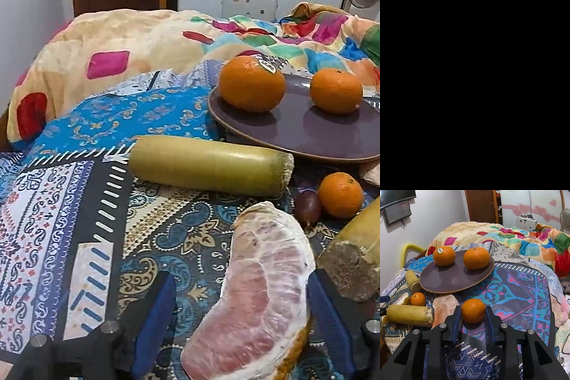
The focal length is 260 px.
the dark round fruit @ (307, 207) distance from lens (mm) = 158
point (203, 94) depth beyond point (150, 175) (mm) = 110
nearer the camera, point (23, 207) or point (312, 44) = point (23, 207)
closer to viewer point (51, 143) vs point (130, 229) = point (130, 229)
range point (71, 300) to the dark round fruit @ (307, 207) (mm) = 161
